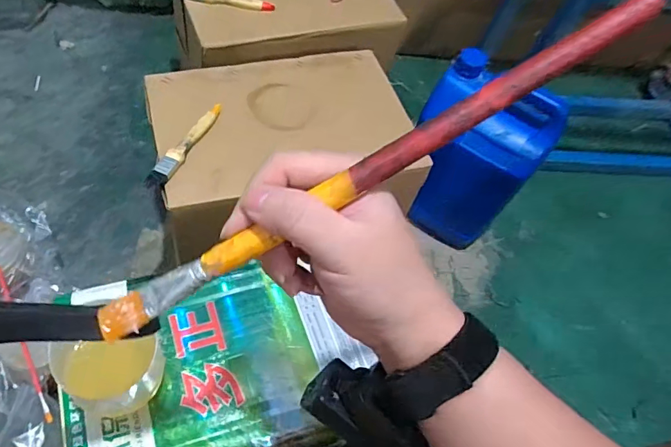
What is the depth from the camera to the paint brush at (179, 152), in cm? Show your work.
Edges: (215, 104), (150, 187)
Physical size across the view ≈ 13.6 cm
Size in the image = √((215 − 150)² + (187 − 104)²) = 105 px
Focal length ≈ 460 px
Distance from the camera = focal length × physical size / size in the image = 460 × 13.6 / 105 = 59.6 cm
